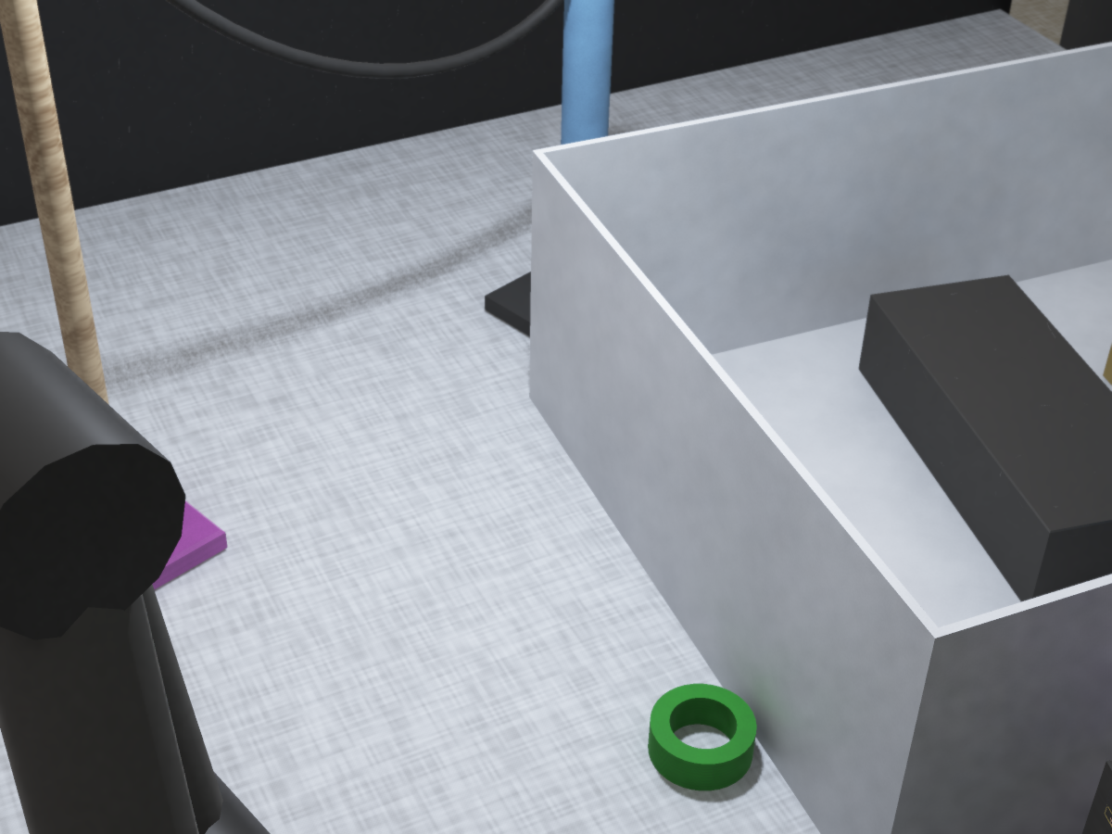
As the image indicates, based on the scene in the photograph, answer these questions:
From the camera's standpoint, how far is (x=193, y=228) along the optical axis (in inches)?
46.09

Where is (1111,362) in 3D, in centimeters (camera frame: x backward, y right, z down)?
(-103.7, 34.3, -3.3)

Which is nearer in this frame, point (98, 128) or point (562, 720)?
point (562, 720)

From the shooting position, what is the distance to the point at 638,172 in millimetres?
953

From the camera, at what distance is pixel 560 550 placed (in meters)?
0.917

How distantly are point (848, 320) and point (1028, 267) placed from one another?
13.8 centimetres

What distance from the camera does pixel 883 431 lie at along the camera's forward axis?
1.002 meters

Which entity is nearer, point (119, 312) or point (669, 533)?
point (669, 533)

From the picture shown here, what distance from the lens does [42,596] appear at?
0.468 meters

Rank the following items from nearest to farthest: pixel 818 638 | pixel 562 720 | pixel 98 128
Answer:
1. pixel 818 638
2. pixel 562 720
3. pixel 98 128

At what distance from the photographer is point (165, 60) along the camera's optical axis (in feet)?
3.785

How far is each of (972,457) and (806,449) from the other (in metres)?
0.106

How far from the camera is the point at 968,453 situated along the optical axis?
0.921 m

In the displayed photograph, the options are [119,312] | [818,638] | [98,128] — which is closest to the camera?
[818,638]

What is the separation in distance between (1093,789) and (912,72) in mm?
778

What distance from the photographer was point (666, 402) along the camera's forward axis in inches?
32.46

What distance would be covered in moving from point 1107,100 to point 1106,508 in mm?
328

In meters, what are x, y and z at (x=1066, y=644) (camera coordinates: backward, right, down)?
(-0.671, 0.204, 0.091)

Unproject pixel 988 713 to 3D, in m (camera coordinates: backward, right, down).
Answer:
(-0.678, 0.174, 0.119)

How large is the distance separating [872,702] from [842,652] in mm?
26

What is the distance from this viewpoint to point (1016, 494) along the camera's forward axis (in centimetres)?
87.6

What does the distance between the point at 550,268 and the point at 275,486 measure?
7.85 inches
